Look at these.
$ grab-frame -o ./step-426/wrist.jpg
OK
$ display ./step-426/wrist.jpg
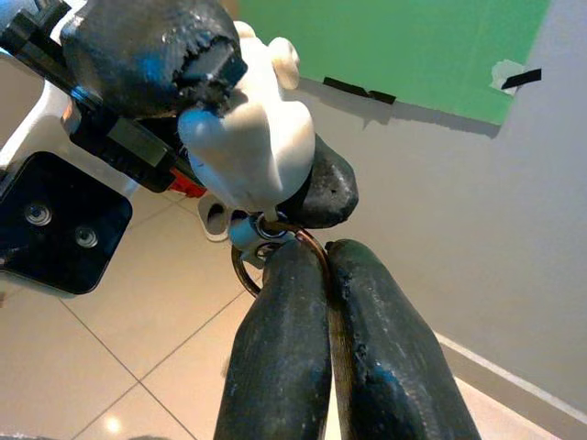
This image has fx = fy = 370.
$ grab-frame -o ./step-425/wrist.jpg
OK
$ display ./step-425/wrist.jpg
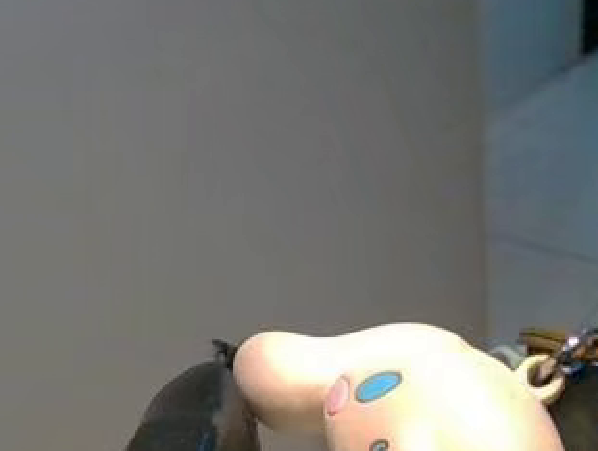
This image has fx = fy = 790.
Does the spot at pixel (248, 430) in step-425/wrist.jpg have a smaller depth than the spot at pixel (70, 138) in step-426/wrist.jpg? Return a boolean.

True

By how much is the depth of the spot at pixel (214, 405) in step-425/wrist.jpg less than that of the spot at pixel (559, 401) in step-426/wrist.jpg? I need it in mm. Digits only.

705

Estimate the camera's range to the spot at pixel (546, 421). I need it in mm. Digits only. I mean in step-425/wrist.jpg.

77

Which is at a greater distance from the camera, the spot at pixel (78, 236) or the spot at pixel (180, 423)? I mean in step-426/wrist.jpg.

spot at pixel (180, 423)

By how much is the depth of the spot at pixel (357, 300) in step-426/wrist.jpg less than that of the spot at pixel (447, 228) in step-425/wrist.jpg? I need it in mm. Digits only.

834

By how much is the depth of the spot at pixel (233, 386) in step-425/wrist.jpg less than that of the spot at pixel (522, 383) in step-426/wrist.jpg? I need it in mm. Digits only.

724

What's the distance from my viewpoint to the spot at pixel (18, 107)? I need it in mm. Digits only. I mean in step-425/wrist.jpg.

511

